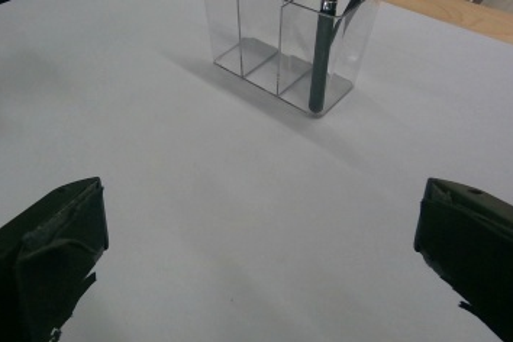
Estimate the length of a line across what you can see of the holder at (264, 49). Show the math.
Physical size: about 13.3 cm
Opposite edges: (213, 59), (361, 59)
Apparent size = 361 - 213 = 148 px
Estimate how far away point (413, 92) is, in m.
0.27
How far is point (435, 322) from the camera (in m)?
0.17
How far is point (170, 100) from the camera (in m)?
0.29
